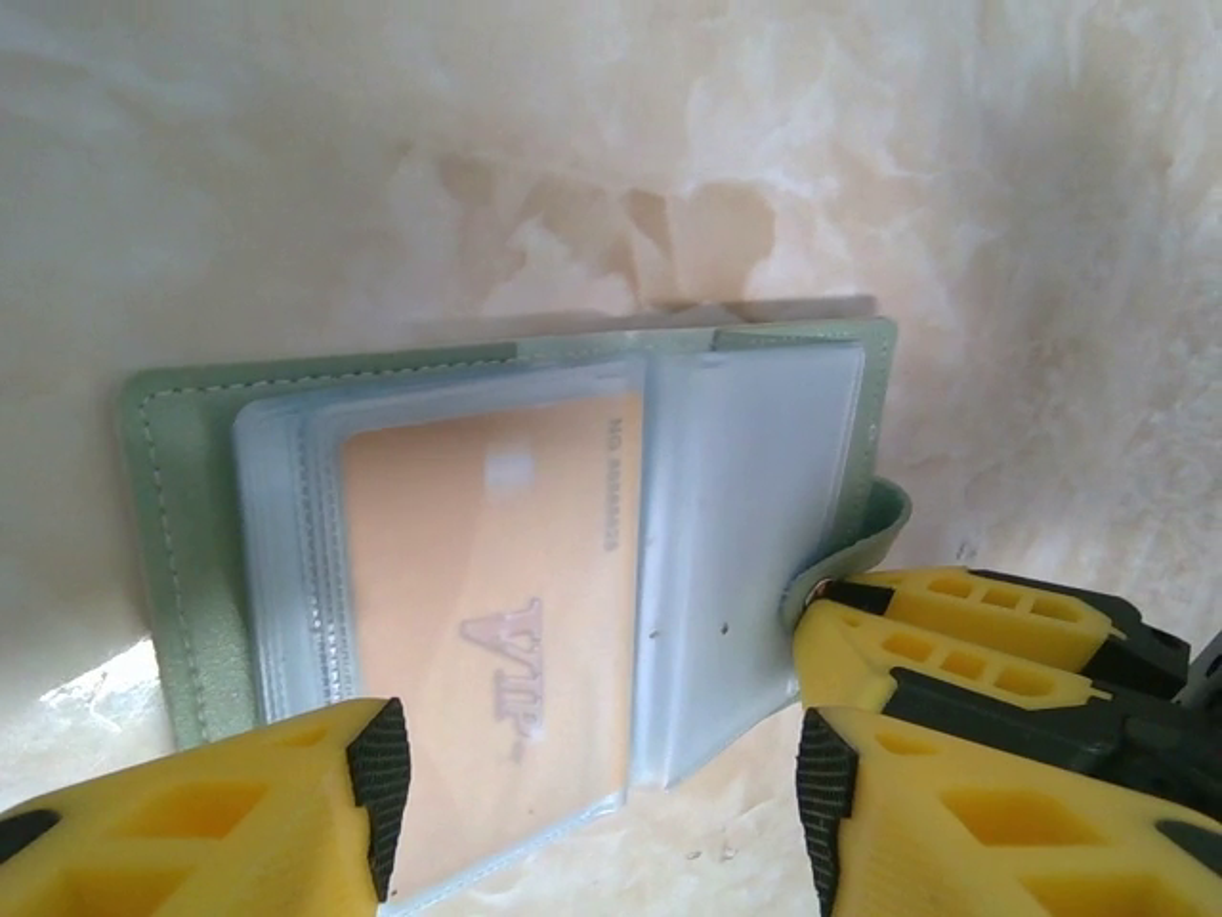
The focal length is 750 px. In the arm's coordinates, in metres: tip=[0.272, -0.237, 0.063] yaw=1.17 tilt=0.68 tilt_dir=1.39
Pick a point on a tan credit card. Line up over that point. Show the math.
Tan credit card: at (501, 612)
Where the gripper would land: (454, 613)
Gap right in the image ≈ 0.009 m
Gap up in the image ≈ -0.003 m
Image right, in the arm's axes = (cos(yaw), sin(yaw)) = (cos(1.17), sin(1.17)) = (0.390, 0.921)
Image up, in the arm's axes = (-sin(yaw), cos(yaw)) = (-0.921, 0.390)
Move = gap right × image right + gap up × image up = 0.009 × (0.390, 0.921) + (-0.003) × (-0.921, 0.390) = (0.006, 0.007) m
New position = tip + move = (0.272, -0.237) + (0.006, 0.007) = (0.278, -0.230) m
Length of the move = √(0.006² + 0.007²) = 0.009 m
Lined up before the move (within 0.02 m)? 0.009 < 0.02, so yes
